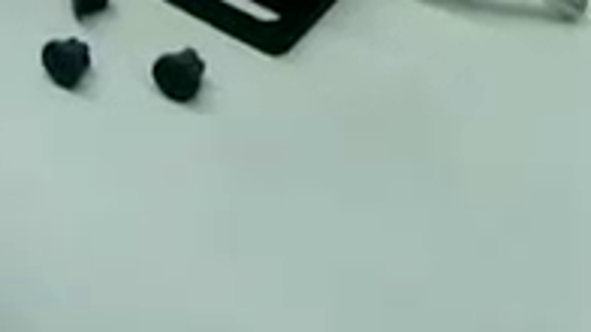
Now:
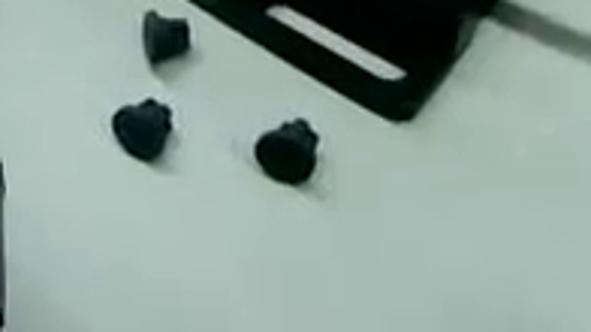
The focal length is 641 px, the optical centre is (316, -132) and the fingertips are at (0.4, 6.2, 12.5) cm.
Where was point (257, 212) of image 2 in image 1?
[152, 126]
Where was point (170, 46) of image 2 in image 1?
[91, 2]
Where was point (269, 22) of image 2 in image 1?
out of view
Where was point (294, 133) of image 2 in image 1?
[184, 59]
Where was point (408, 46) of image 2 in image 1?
out of view
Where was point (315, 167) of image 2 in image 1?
[200, 88]
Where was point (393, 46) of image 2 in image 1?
out of view
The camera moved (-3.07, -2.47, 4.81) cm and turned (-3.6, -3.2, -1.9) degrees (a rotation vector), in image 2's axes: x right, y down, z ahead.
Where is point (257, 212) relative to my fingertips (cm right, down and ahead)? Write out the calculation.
Match in image 1: (152, 126)
Lens distortion: too large to triangulate
Estimated depth ≈ 16.6 cm
Right of the camera ≈ -1.7 cm
Down from the camera ≈ 9.9 cm
Offset = (right, down, depth) − fingertips = (-1.7, 9.9, 16.6) − (0.4, 6.2, 12.5) = (-2.1, 3.7, 4.1) cm
Would the fingertips close on that exact spot? no
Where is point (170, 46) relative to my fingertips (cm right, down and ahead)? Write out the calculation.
Match in image 1: (91, 2)
Lens distortion: noticeable, but triangulation still works here
Corrected for the turn = (91, 2) rotated by (3.6, 3.2, 1.9) degrees = (129, -48)
Shift in y = -48 − 46 = -94 px
Pixels from centre = -48 − (-132) = 84 px
Depth = (focal length × move down − pixels from centre × move ahead) / shift = (641 × (-2.47) − 84 × 4.81) / (-94) = (-1583.27 − 404.04) / (-94) = -1987.31 / (-94) = 21.1 cm
Right of the camera ≈ -5.0 cm
Down from the camera ≈ 6.1 cm
Offset = (right, down, depth) − fingertips = (-5.0, 6.1, 21.1) − (0.4, 6.2, 12.5) = (-5.4, -0.1, 8.6) cm
Would the fingertips close on that exact spot? no
